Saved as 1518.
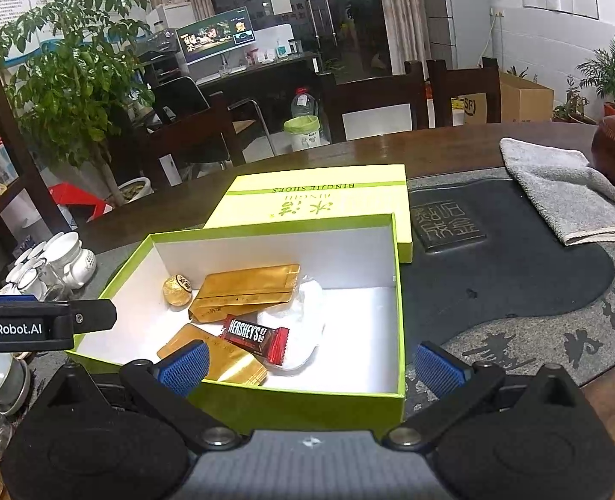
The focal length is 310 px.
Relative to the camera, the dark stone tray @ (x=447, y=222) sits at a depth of 395 millimetres.
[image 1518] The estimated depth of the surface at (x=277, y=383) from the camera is 268 millimetres.
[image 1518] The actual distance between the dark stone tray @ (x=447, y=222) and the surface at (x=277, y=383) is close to 295 millimetres.
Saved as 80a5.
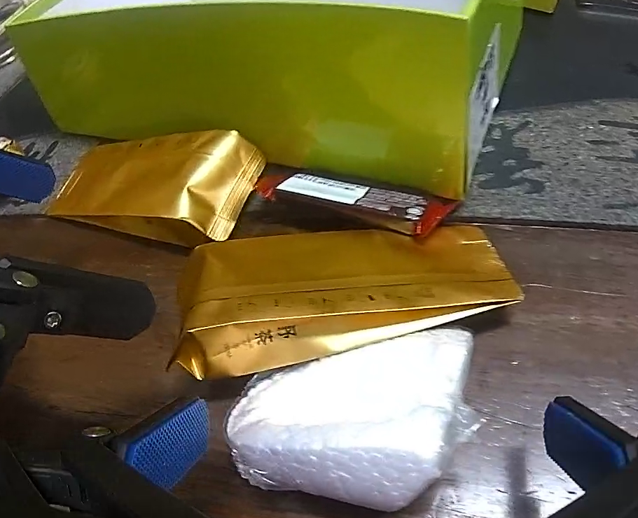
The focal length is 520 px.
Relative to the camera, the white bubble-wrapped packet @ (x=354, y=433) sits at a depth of 148 millimetres.
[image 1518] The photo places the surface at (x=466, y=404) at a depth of 64 millimetres.
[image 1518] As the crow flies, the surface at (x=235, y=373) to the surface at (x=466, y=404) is 225 millimetres.
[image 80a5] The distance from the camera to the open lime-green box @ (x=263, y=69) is 214 millimetres.
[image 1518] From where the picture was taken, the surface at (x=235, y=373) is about 253 millimetres away.
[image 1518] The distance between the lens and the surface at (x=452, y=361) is 100 millimetres.
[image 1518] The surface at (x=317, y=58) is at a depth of 2096 millimetres.
